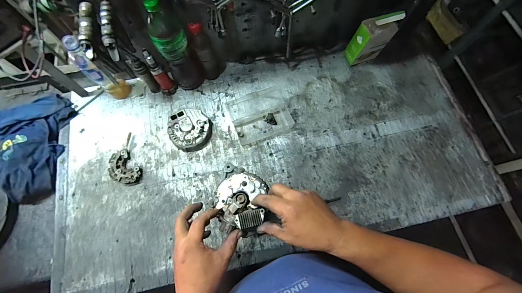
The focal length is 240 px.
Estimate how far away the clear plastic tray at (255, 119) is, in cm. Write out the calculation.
Opposite edges: (232, 125), (286, 105)
Physical size ≈ 16.3 cm
Size in the image = √((286 − 232)² + (125 − 105)²) = 58 px
Distance from the camera = focal length × physical size ÷ size in the image = 240 × 16.3 ÷ 58 = 67.4 cm
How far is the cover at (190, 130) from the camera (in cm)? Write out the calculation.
Opposite edges: (167, 129), (212, 129)
Physical size ≈ 12.4 cm
Size in the image = 212 − 167 = 45 px
Distance from the camera = focal length × physical size ÷ size in the image = 240 × 12.4 ÷ 45 = 66.1 cm
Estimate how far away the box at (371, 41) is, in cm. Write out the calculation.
Opposite edges: (397, 11), (351, 65)
Physical size ≈ 20.0 cm
Size in the image = √((397 − 351)² + (65 − 11)²) = 71 px
Distance from the camera = focal length × physical size ÷ size in the image = 240 × 20.0 ÷ 71 = 67.6 cm
